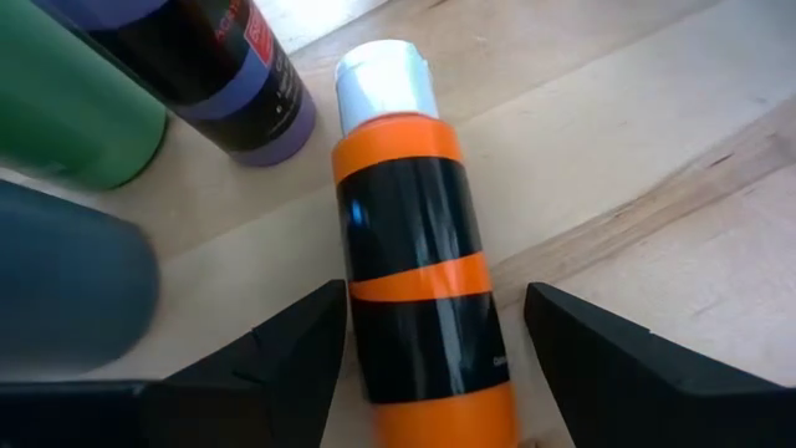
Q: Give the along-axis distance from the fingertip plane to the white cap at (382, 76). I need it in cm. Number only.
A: 0.6
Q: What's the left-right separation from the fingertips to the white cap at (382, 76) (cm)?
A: 1.5 left
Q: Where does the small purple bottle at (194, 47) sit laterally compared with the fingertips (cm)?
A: 5.0 left
